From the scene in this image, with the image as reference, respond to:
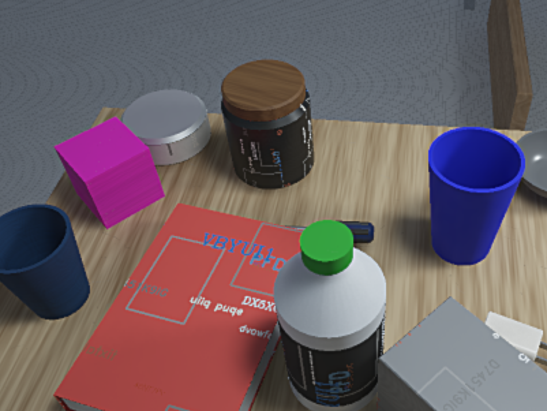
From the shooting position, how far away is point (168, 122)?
619 millimetres

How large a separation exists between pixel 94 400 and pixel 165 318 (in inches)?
2.90

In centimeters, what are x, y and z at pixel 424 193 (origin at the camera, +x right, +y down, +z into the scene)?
(14.1, -1.2, 56.6)

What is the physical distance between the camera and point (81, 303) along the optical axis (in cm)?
52.0

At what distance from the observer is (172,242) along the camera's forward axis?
52.4 cm

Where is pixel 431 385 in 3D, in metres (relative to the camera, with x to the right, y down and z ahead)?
(0.094, 0.107, 0.361)

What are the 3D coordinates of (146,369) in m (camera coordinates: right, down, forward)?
(-0.088, 0.115, 0.447)

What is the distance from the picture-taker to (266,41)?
241.6 centimetres

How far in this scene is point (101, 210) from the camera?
0.56 metres

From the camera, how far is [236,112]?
1.741 ft

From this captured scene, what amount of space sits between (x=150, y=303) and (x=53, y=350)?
85 millimetres

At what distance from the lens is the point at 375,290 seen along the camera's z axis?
1.195 feet

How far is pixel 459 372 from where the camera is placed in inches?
14.36

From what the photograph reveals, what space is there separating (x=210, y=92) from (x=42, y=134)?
0.57 m

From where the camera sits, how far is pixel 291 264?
14.81 inches
